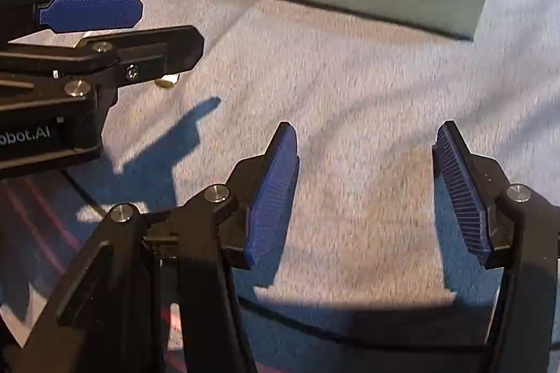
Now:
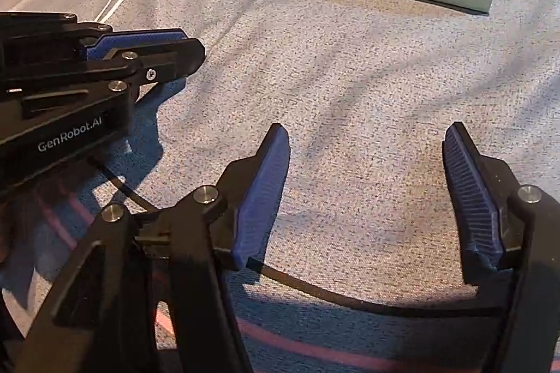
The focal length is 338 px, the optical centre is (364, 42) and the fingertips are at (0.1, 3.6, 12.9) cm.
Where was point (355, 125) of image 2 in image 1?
[332, 161]
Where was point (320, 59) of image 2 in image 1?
[300, 90]
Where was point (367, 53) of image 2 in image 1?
[346, 84]
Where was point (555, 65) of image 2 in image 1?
[538, 96]
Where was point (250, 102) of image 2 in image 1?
[230, 133]
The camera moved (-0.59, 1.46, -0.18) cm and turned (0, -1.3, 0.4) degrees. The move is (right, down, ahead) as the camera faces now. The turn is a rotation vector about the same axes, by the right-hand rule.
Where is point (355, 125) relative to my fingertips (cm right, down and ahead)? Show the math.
Same point in image 1: (332, 161)
Lens distortion: too large to triangulate
Estimated depth: about 13.2 cm
Right of the camera = (x - centre x) * depth / focal length = (355 - 364) * 13.2 / 338 = -0.4 cm
Down from the camera = (y - centre y) * depth / focal length = (125 - 42) * 13.2 / 338 = 3.2 cm
Offset = (right, down, depth) - fingertips = (-0.4, 3.2, 13.2) - (0.1, 3.6, 12.9) = (-0.5, -0.4, 0.3) cm
Between the fingers? yes
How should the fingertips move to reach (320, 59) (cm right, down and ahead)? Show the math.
Same point in image 1: (300, 90)
Lens distortion: small
With the camera's turn undone = (300, 90) rotated by (0, 1.3, -0.4) degrees = (308, 90)
Parallax in y = 90 - 59 = 31 px
Pixels from centre = 90 - 42 = 48 px
Depth = (focal length * move down - pixels from centre * move ahead) / parallax = (338 * 1.46 - 48 * (-0.18)) / 31 = (493.48 - (-8.64)) / 31 = 502.12 / 31 = 16.2 cm
Right of the camera = (x - centre x) * depth / focal length = (320 - 364) * 16.2 / 338 = -2.1 cm
Down from the camera = (y - centre y) * depth / focal length = (59 - 42) * 16.2 / 338 = 0.8 cm
Offset = (right, down, depth) - fingertips = (-2.1, 0.8, 16.2) - (0.1, 3.6, 12.9) = (-2.2, -2.8, 3.3) cm
Between the fingers? no
